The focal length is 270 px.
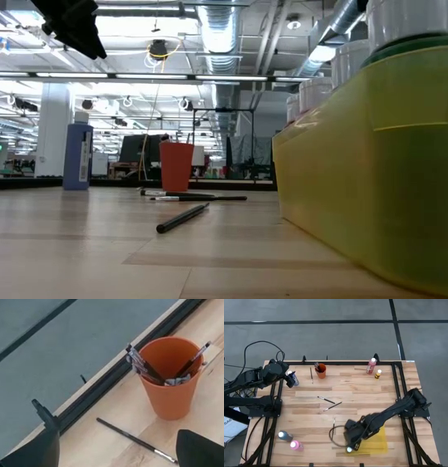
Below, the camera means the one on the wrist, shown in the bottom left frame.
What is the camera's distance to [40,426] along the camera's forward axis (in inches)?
16.62

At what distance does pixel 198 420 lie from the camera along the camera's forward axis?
0.393 metres

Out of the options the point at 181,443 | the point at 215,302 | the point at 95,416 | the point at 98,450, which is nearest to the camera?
the point at 181,443

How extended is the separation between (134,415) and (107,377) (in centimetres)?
8.7

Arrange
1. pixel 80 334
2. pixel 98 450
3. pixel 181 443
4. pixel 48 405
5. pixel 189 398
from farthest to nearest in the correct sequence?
pixel 80 334
pixel 48 405
pixel 98 450
pixel 189 398
pixel 181 443

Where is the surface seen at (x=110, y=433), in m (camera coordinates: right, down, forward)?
(-0.003, 0.079, 0.411)

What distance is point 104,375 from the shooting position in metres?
0.464

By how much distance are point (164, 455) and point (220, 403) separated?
0.386ft

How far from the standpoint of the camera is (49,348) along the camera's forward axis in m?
1.860

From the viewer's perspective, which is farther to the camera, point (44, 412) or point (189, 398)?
point (44, 412)

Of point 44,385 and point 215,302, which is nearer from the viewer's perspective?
point 215,302

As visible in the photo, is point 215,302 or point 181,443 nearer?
point 181,443

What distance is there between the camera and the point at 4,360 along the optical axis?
189.6 centimetres

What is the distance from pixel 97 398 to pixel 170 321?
0.667 ft

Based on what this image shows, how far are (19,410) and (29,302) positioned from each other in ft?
3.625

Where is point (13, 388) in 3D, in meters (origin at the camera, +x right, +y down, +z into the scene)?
(-0.647, 0.038, 1.710)

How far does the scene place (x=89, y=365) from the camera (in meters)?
1.684

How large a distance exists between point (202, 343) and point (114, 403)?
0.618 ft

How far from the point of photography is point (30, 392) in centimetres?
165.5

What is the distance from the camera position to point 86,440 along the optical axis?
16.27 inches

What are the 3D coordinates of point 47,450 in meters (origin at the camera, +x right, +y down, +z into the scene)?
(-0.020, 0.021, 0.082)

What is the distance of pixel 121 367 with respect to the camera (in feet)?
1.545

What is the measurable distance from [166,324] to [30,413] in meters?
1.247
